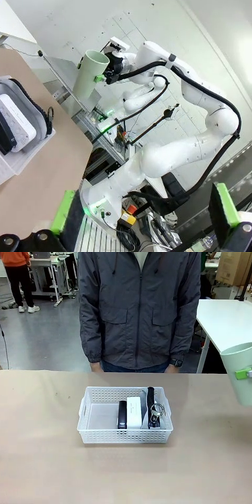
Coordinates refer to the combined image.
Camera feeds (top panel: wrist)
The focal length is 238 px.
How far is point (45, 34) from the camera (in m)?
3.505
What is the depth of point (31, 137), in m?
0.519
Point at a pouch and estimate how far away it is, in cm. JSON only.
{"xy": [38, 112], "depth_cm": 56.2}
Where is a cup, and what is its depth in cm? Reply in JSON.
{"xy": [89, 74], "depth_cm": 74.4}
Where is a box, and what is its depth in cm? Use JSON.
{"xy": [16, 118], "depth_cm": 50.4}
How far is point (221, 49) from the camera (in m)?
3.394
